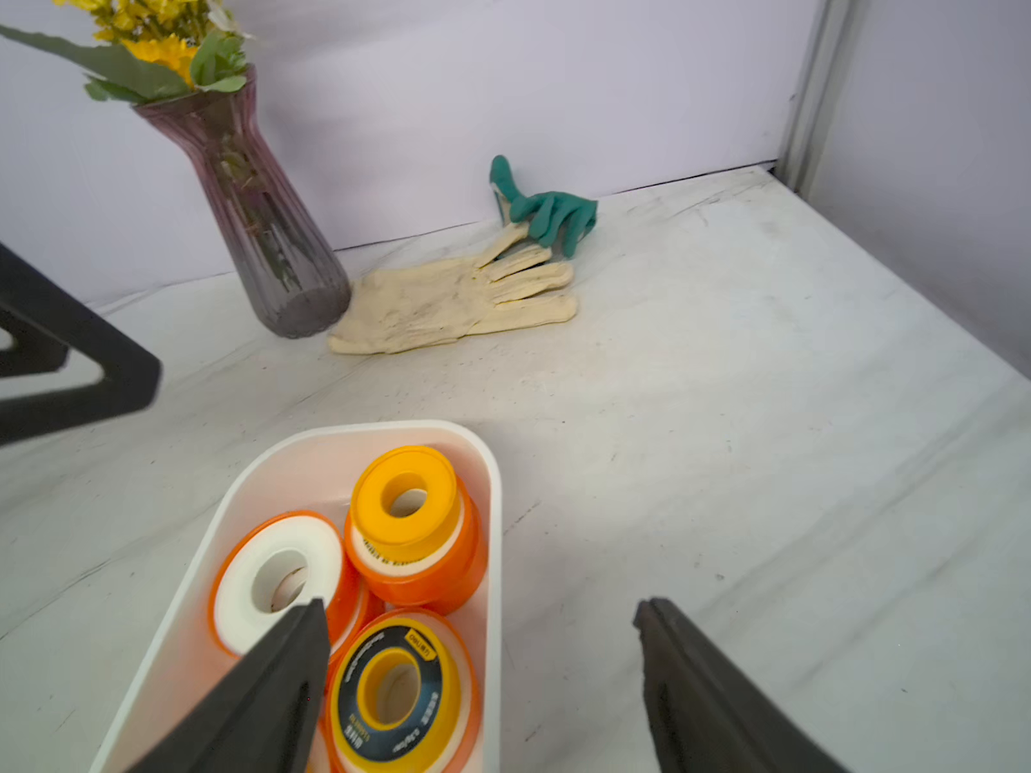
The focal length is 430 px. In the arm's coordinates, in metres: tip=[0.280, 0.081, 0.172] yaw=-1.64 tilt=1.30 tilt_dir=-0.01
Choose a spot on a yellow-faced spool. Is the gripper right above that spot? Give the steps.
Yellow-faced spool: pixel (403, 694)
Going straight down, the gripper lands at: (542, 763)
Offset right in the image ≈ -0.059 m
Offset up in the image ≈ 0.019 m
Image right, in the arm's axes = (cos(yaw), sin(yaw)) = (cos(-1.64), sin(-1.64)) = (-0.069, -0.998)
Image up, in the arm's axes = (-sin(yaw), cos(yaw)) = (0.998, -0.069)
Move = offset right × image right + offset up × image up = -0.059 × (-0.069, -0.998) + 0.019 × (0.998, -0.069) = (0.023, 0.058) m
Goal = tip + move = (0.280, 0.081) + (0.023, 0.058) = (0.303, 0.139) m
Distance to move = √(0.023² + 0.058²) = 0.062 m
Lined up (within 0.02 m)? 0.062 ≥ 0.02, so no
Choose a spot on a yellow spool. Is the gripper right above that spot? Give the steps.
Yellow spool: pixel (412, 468)
Going straight down, the gripper lands at: (542, 763)
Offset right in the image ≈ -0.055 m
Offset up in the image ≈ 0.110 m
Image right, in the arm's axes = (cos(yaw), sin(yaw)) = (cos(-1.64), sin(-1.64)) = (-0.069, -0.998)
Image up, in the arm's axes = (-sin(yaw), cos(yaw)) = (0.998, -0.069)
Move = offset right × image right + offset up × image up = -0.055 × (-0.069, -0.998) + 0.110 × (0.998, -0.069) = (0.114, 0.047) m
Goal = tip + move = (0.280, 0.081) + (0.114, 0.047) = (0.394, 0.128) m
Distance to move = √(0.114² + 0.047²) = 0.123 m
Lined up (within 0.02 m)? 0.123 ≥ 0.02, so no
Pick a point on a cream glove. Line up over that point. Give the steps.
Cream glove: pixel (428, 304)
Going straight down, the gripper lands at: (542, 763)
Offset right in the image ≈ -0.081 m
Offset up in the image ≈ 0.345 m
Image right, in the arm's axes = (cos(yaw), sin(yaw)) = (cos(-1.64), sin(-1.64)) = (-0.069, -0.998)
Image up, in the arm's axes = (-sin(yaw), cos(yaw)) = (0.998, -0.069)
Move = offset right × image right + offset up × image up = -0.081 × (-0.069, -0.998) + 0.345 × (0.998, -0.069) = (0.350, 0.057) m
Goal = tip + move = (0.280, 0.081) + (0.350, 0.057) = (0.630, 0.138) m
Distance to move = √(0.350² + 0.057²) = 0.355 m
Lined up to begin with (within 0.02 m)? 0.355 ≥ 0.02, so no
